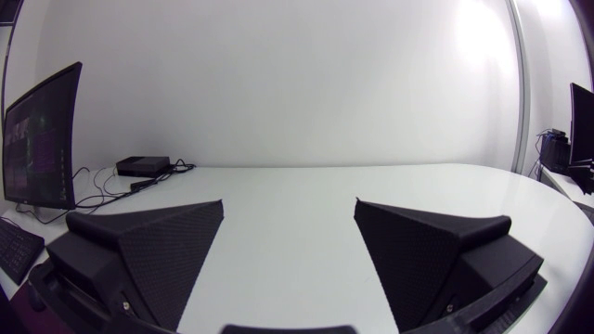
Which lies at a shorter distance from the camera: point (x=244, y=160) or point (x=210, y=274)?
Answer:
Point (x=210, y=274)
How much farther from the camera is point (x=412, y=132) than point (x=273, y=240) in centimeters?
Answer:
About 38.5 centimetres
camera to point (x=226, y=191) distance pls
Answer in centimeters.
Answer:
About 59.6 centimetres
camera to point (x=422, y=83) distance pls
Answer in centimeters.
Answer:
About 70.9 centimetres
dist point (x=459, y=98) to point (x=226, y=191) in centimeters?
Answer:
About 105.0 centimetres
